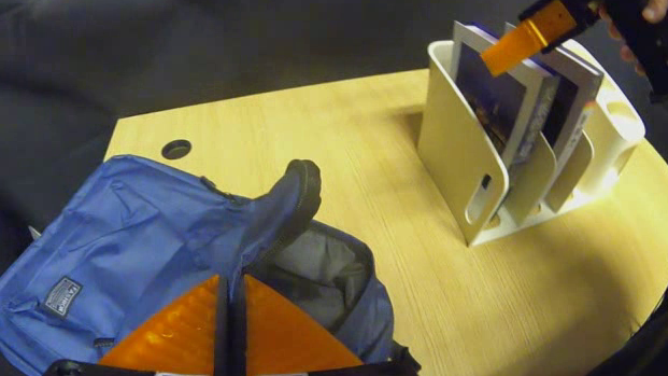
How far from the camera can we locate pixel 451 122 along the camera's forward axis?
1.449 feet

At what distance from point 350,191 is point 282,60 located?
1.051 feet

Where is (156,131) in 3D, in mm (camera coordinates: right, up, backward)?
(-340, 120, -591)

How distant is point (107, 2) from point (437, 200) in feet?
2.065

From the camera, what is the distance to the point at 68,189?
0.617 meters

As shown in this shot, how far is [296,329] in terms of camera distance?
10.7cm

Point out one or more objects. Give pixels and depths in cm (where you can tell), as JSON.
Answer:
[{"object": "light wooden table", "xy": [502, 305]}, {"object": "blue schoolbag", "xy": [122, 262], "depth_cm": 29.0}, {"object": "books", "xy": [498, 100], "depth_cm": 35.5}]

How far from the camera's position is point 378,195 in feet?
1.674

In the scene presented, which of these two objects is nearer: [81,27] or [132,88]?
[81,27]

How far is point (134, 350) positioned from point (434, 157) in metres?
0.499

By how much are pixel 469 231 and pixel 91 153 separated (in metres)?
0.744

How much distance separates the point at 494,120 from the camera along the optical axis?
1.220ft

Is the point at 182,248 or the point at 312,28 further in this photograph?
the point at 312,28

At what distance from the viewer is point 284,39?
574 mm

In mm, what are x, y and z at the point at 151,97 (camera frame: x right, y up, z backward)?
(-358, 203, -591)

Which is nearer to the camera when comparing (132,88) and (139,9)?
(139,9)

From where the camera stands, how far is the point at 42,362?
190 millimetres

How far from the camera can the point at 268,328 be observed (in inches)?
4.18
